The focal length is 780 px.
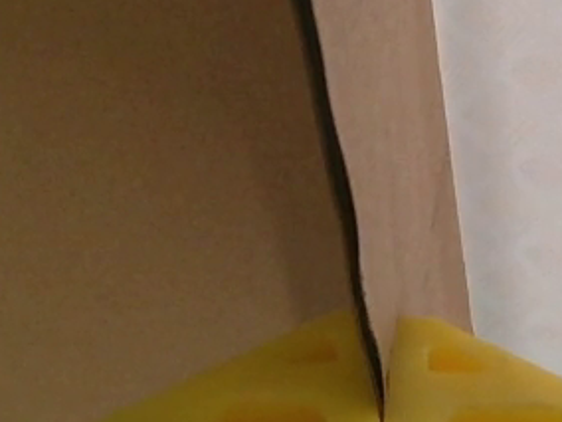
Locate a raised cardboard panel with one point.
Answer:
(48, 0)

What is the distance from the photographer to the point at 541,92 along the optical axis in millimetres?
421

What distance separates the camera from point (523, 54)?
1.364 ft

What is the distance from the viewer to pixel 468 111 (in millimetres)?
461

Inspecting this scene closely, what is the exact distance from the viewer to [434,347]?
0.082 meters

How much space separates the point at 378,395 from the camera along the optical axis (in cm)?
7.4
